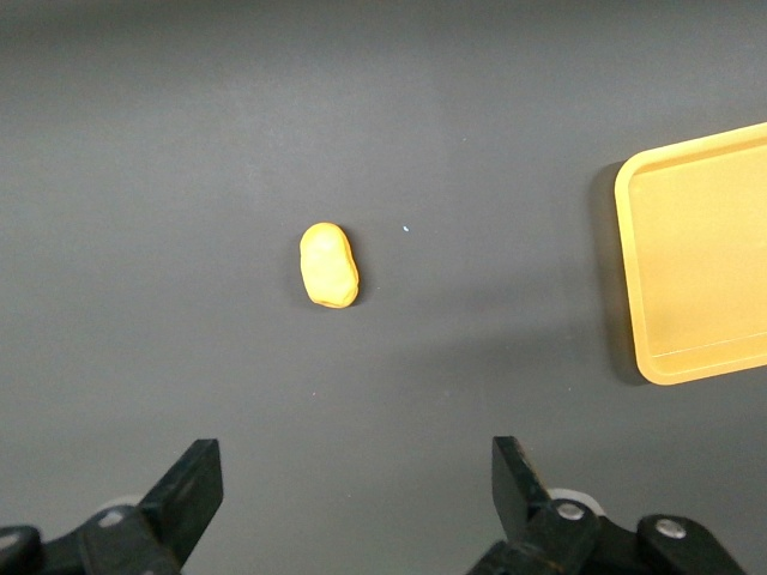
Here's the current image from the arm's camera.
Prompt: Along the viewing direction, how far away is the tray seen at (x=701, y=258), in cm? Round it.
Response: 52 centimetres

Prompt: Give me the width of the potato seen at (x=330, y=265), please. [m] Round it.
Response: 0.06 metres

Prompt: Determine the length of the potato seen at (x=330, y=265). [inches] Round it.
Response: 4 inches

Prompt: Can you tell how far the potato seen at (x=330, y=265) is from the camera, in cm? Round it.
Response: 48 centimetres

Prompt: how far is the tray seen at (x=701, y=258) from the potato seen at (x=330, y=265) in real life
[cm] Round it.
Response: 42 centimetres

